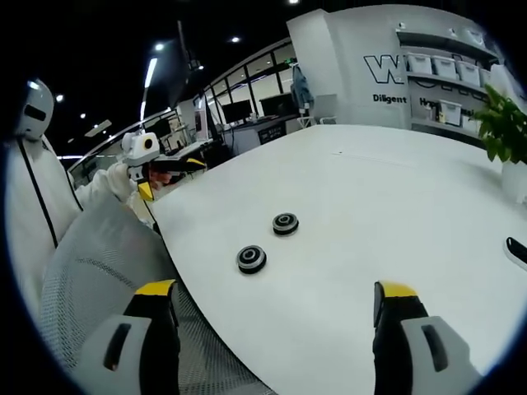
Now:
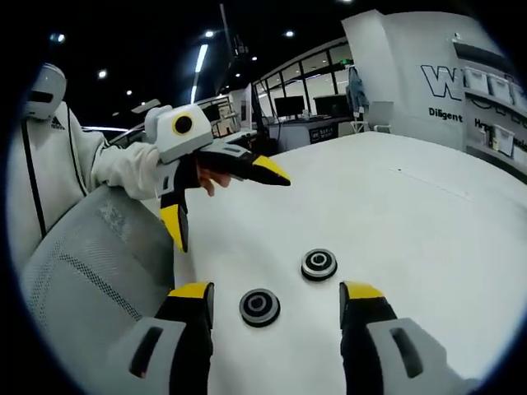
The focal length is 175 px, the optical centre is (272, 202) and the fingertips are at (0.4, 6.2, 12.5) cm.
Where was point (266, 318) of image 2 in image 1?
[257, 262]
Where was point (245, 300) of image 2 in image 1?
[240, 255]
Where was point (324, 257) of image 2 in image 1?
[287, 217]
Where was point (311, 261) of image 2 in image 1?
[279, 220]
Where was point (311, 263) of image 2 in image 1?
[279, 222]
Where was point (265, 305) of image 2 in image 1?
[255, 254]
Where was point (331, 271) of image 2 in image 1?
[294, 225]
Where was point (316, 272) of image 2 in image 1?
[284, 227]
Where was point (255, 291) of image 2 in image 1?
[246, 248]
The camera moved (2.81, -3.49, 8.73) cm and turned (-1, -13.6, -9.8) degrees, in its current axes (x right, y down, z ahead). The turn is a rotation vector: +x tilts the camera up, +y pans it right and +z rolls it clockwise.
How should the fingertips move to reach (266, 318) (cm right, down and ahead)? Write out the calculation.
Match in image 1: (257, 262)
Lens distortion: too large to triangulate
Depth by eye ≈ 14.4 cm
Right of the camera ≈ -0.5 cm
Down from the camera ≈ 11.5 cm
Offset = (right, down, depth) - fingertips = (-0.5, 11.5, 14.4) - (0.4, 6.2, 12.5) = (-0.9, 5.3, 1.9) cm
Is that point where the fingertips would close? no
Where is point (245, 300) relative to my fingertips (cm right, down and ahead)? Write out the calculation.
Match in image 1: (240, 255)
Lens distortion: too large to triangulate
Depth by eye ≈ 16.3 cm
Right of the camera ≈ -2.8 cm
Down from the camera ≈ 10.5 cm
Offset = (right, down, depth) - fingertips = (-2.8, 10.5, 16.3) - (0.4, 6.2, 12.5) = (-3.2, 4.3, 3.8) cm
Is that point where the fingertips would close? no
